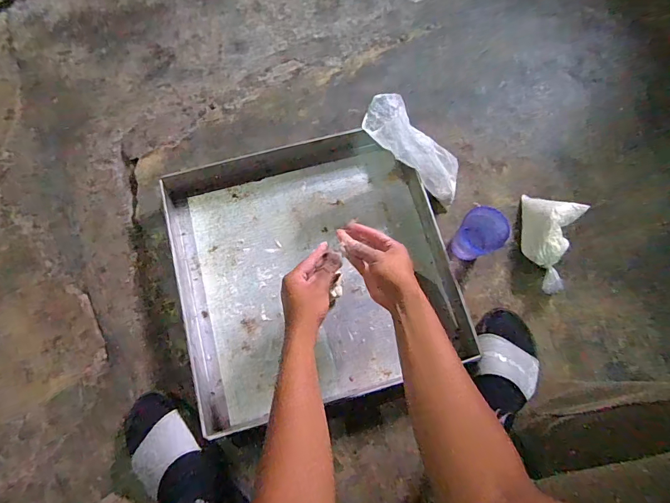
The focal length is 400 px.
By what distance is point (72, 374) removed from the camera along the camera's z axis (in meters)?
0.677

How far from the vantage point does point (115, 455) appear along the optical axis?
0.655 m

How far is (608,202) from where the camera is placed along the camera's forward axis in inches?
29.41

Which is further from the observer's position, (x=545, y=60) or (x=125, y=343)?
(x=545, y=60)

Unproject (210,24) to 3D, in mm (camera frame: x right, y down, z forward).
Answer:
(-270, -493, 868)

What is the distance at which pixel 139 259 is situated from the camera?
2.394 ft

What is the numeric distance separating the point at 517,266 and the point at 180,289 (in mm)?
598

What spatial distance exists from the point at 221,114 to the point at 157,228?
0.263 m

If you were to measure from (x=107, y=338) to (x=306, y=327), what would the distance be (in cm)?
39.4

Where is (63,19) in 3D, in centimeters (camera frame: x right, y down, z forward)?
(-57.3, -48.9, 84.4)

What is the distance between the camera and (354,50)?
2.806 feet

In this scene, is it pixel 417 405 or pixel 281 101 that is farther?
pixel 281 101

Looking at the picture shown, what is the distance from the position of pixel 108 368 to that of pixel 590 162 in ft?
3.122

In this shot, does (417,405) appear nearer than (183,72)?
Yes

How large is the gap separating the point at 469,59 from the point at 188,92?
1.943 feet

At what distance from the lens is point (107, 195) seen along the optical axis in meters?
0.762

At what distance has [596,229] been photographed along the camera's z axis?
0.766 meters

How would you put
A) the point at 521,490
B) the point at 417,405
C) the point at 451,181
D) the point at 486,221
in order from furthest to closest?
1. the point at 451,181
2. the point at 486,221
3. the point at 417,405
4. the point at 521,490

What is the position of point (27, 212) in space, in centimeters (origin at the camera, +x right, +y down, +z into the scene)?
(-57.2, -7.2, 74.5)

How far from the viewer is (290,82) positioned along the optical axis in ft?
2.713

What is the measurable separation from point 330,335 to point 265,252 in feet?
0.636

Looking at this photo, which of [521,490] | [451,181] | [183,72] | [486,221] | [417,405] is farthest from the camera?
[183,72]

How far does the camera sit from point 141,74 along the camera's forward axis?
825 millimetres
